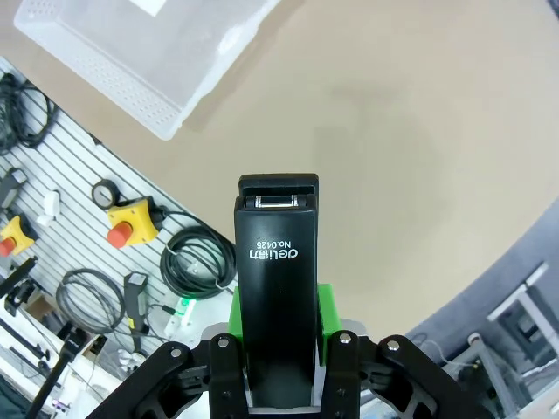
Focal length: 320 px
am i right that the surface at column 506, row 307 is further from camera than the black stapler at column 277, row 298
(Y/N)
Y
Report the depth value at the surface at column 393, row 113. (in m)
about 0.355m
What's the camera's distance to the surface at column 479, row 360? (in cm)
about 160.5cm
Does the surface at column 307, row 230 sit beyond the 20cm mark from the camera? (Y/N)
N
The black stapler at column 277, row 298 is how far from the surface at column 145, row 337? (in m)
about 0.757m
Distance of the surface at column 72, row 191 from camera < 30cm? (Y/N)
N
